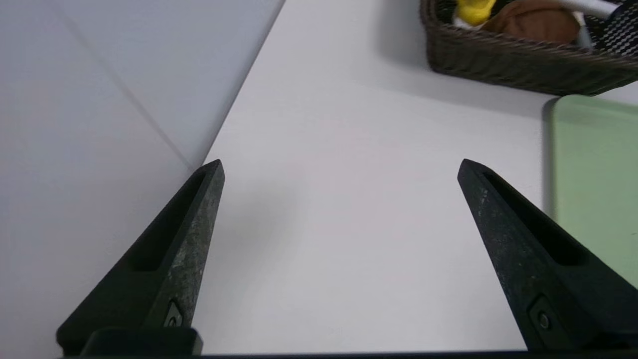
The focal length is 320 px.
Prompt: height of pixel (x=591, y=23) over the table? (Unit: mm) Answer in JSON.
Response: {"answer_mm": 18}

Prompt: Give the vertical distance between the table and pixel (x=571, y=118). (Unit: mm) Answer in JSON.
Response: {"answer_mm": 0}

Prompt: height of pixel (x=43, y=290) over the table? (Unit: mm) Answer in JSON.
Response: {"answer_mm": 101}

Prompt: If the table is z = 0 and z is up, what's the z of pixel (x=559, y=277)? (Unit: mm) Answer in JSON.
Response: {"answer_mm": 286}

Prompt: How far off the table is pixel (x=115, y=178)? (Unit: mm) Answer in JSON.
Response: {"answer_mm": 100}

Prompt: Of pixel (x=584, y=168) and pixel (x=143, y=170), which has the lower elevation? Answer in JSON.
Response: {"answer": "pixel (x=584, y=168)"}

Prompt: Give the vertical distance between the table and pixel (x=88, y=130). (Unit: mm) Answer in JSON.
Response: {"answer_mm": 141}

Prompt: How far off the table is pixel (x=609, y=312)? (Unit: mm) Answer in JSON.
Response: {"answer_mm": 291}

